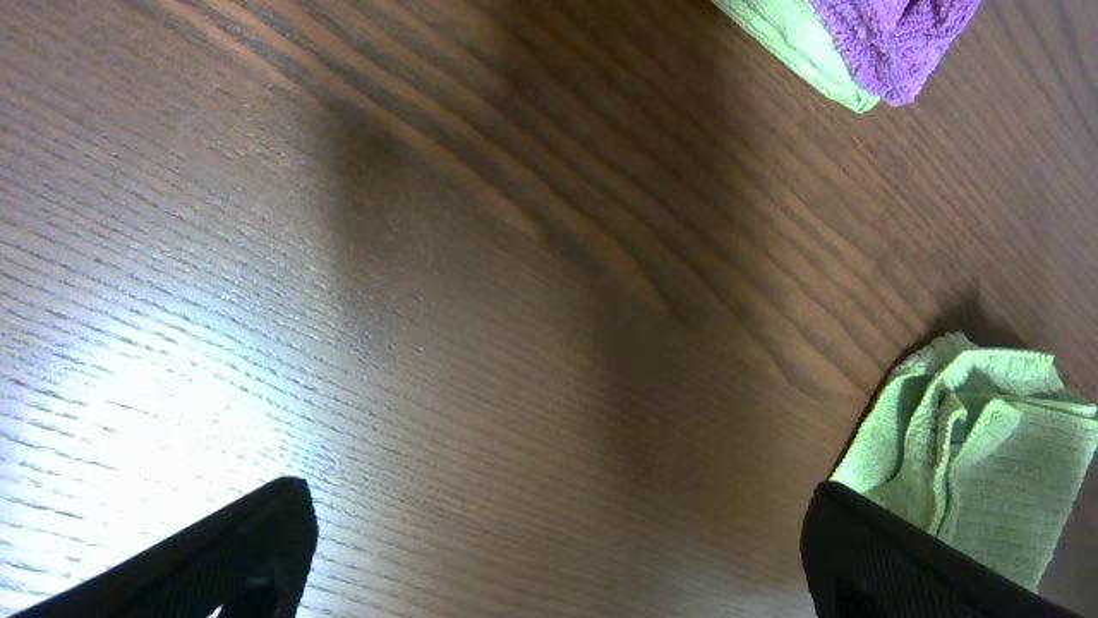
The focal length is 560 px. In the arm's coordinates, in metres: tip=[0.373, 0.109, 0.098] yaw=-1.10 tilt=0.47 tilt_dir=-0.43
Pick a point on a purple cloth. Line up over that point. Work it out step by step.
Purple cloth: pixel (894, 35)
Where the gripper would land: (434, 354)
Offset right in the picture ≈ 0.147 m
Offset up in the picture ≈ 0.111 m
Picture right, in the arm's axes = (cos(yaw), sin(yaw)) = (cos(-1.10), sin(-1.10)) = (0.454, -0.891)
Picture up, in the arm's axes = (-sin(yaw), cos(yaw)) = (0.891, 0.454)
Move = offset right × picture right + offset up × picture up = 0.147 × (0.454, -0.891) + 0.111 × (0.891, 0.454) = (0.166, -0.081) m
Target = tip + move = (0.373, 0.109) + (0.166, -0.081) = (0.539, 0.028) m
Length of the move = √(0.166² + (-0.081)²) = 0.185 m
Lined up before the move (within 0.02 m)? 0.185 ≥ 0.02, so no
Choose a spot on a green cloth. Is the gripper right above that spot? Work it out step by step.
Green cloth: pixel (970, 452)
Where the gripper would land: (434, 354)
Offset right in the picture ≈ 0.258 m
Offset up in the picture ≈ -0.064 m
Picture right, in the arm's axes = (cos(yaw), sin(yaw)) = (cos(-1.10), sin(-1.10)) = (0.454, -0.891)
Picture up, in the arm's axes = (-sin(yaw), cos(yaw)) = (0.891, 0.454)
Move = offset right × picture right + offset up × picture up = 0.258 × (0.454, -0.891) + (-0.064) × (0.891, 0.454) = (0.060, -0.259) m
Target = tip + move = (0.373, 0.109) + (0.060, -0.259) = (0.433, -0.150) m
Length of the move = √(0.060² + (-0.259)²) = 0.266 m
Lined up (within 0.02 m)? 0.266 ≥ 0.02, so no
